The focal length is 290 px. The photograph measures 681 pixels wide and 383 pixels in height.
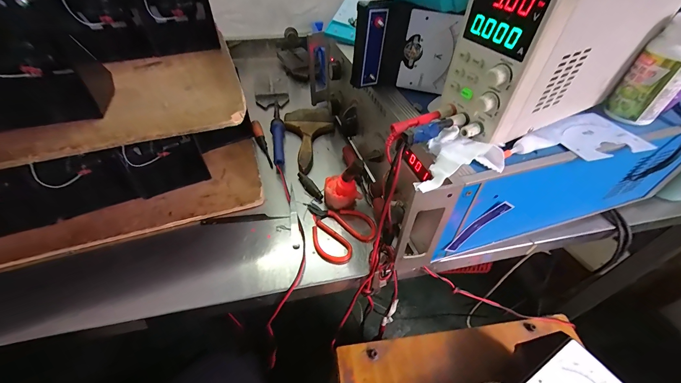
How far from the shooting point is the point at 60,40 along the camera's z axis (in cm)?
31.7

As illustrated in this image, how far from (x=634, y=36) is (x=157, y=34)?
67.6 centimetres

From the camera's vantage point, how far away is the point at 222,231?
42.4 cm

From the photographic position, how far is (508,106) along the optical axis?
262mm

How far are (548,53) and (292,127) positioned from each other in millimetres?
437

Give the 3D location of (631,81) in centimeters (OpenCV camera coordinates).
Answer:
(32.8, -12.3, 32.7)

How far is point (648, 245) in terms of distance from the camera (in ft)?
2.254

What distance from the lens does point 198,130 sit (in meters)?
0.327

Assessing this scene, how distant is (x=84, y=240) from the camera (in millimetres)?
378

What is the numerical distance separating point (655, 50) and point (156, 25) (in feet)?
2.249

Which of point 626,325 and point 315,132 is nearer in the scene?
point 315,132

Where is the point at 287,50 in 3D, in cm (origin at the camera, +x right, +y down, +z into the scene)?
(-15.4, -41.4, 85.0)

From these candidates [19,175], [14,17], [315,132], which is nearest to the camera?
[14,17]

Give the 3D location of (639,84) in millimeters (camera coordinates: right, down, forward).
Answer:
(331, -118, 322)

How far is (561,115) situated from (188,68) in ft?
1.673

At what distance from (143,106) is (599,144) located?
0.514m

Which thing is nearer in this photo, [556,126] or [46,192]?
[556,126]

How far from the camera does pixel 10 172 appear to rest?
34.6cm

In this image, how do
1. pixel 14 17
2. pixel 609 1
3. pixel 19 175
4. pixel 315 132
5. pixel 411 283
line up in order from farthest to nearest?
1. pixel 411 283
2. pixel 315 132
3. pixel 19 175
4. pixel 14 17
5. pixel 609 1

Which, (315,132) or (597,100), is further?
(315,132)

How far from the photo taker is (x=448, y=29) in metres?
0.332

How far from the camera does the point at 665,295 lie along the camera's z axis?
1.059 metres

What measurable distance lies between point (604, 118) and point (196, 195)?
55.4 centimetres
